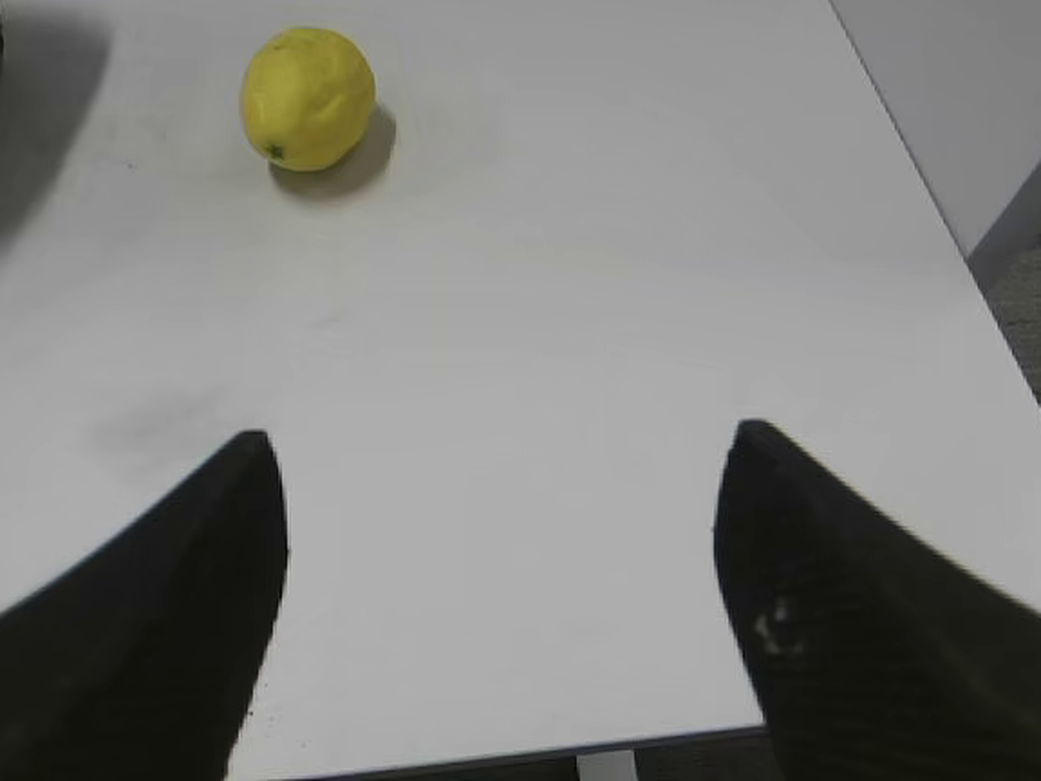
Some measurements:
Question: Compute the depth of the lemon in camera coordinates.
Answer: 391 mm

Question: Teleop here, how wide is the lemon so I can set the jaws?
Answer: 62 mm

